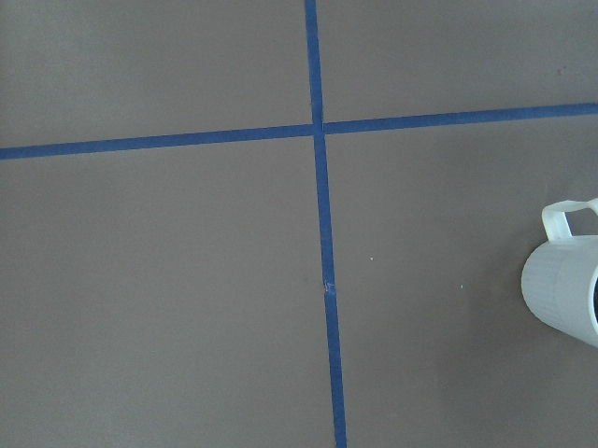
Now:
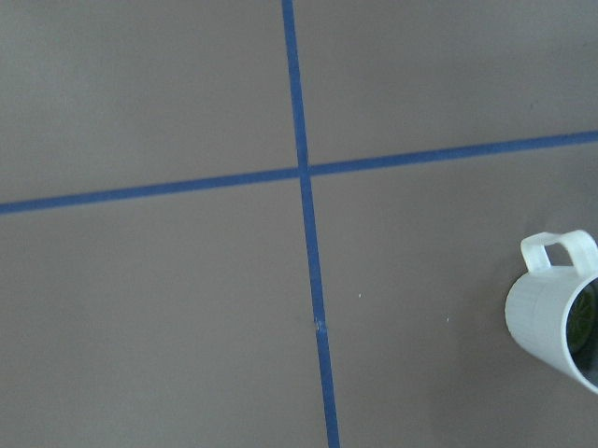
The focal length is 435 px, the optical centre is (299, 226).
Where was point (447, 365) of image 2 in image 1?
[457, 333]
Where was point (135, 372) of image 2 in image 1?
[138, 329]
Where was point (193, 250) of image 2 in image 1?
[201, 206]
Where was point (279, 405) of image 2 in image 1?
[284, 367]
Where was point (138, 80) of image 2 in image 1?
[150, 27]
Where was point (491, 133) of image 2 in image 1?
[515, 96]
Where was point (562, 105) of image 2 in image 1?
[590, 71]
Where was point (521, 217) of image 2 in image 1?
[542, 185]
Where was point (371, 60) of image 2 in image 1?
[394, 15]
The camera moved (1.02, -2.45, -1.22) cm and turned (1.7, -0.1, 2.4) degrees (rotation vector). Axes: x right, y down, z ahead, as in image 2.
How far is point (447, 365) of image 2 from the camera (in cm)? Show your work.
In image 1: (457, 333)
Lens distortion: small
Without the rotation = (457, 333) rotated by (-1.7, 0.1, -2.4) degrees = (464, 340)
Parallax in y = 340 - 365 = -25 px
Pixels from centre = 340 - 226 = 114 px
Depth = (focal length × move down - pixels from centre × move ahead) / parallax = (435 × (-2.45) - 114 × (-1.22)) / (-25) = (-1065.75 - (-139.08)) / (-25) = -926.67 / (-25) = 37.1 cm
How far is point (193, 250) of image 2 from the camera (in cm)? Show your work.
In image 1: (201, 206)
Lens distortion: small
Without the rotation = (201, 206) rotated by (-1.7, 0.1, -2.4) degrees = (201, 223)
Parallax in y = 223 - 250 = -27 px
Pixels from centre = 223 - 226 = -3 px
Depth = (focal length × move down - pixels from centre × move ahead) / parallax = (435 × (-2.45) - (-3) × (-1.22)) / (-27) = (-1065.75 - 3.66) / (-27) = -1069.41 / (-27) = 39.6 cm
